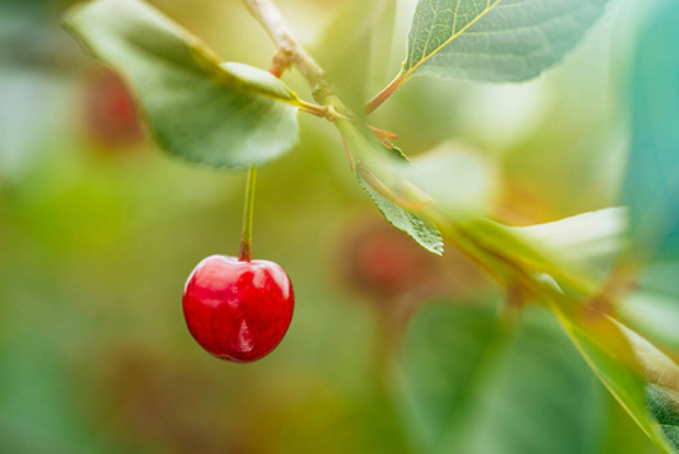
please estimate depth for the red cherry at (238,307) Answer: 212 mm
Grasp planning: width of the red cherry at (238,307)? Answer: 21 mm
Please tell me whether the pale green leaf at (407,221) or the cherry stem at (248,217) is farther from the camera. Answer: the cherry stem
